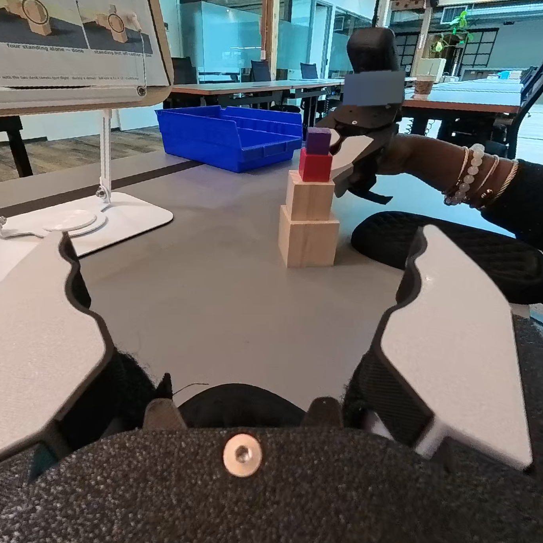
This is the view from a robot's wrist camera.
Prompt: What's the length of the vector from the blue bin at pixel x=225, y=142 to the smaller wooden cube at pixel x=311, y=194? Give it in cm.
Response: Approximately 36.7 cm.

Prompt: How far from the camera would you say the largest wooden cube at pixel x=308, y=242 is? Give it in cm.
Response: Approximately 33.2 cm.

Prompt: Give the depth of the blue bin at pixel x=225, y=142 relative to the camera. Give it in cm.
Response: Approximately 60.1 cm.

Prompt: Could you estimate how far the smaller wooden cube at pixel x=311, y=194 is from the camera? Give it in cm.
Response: Approximately 31.0 cm.

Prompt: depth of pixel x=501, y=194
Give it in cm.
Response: Approximately 38.7 cm.

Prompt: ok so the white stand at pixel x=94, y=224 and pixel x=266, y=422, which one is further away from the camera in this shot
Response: The white stand at pixel x=94, y=224.

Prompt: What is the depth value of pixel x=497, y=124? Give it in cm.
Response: Approximately 154.8 cm.

